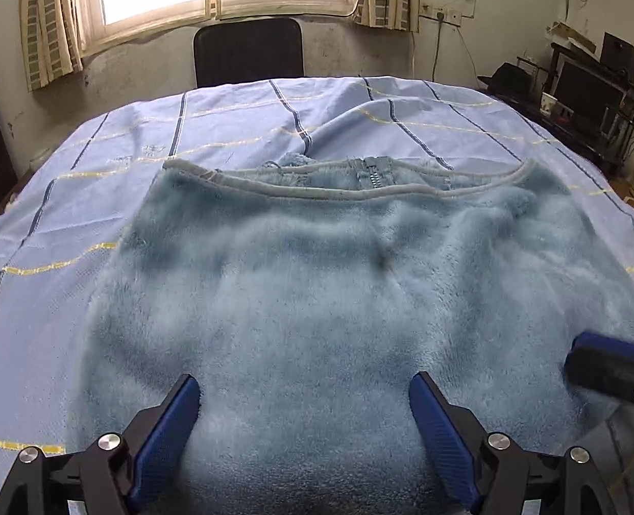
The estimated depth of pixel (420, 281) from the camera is 14.6 cm.
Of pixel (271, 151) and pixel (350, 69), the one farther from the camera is pixel (350, 69).
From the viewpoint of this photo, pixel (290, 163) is 22.1 cm away.
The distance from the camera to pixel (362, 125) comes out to 37.5 cm.
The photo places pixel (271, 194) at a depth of 18.7 cm.
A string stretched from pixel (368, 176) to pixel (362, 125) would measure 20.2 cm.
